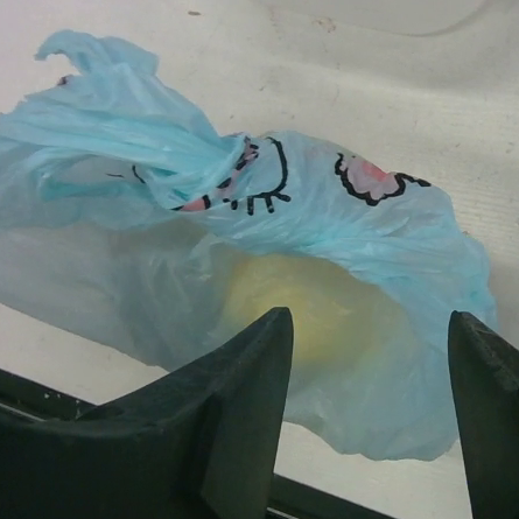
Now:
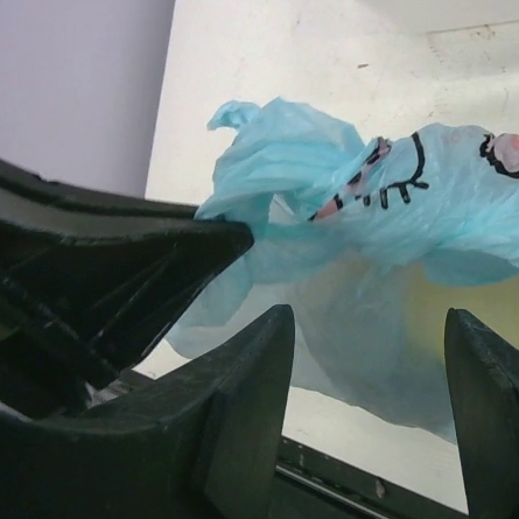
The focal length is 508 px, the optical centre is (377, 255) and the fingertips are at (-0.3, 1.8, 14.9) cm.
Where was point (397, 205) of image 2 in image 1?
[261, 213]
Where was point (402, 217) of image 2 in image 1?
[266, 223]
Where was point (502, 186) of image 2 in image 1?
[351, 205]
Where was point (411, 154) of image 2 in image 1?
[276, 166]
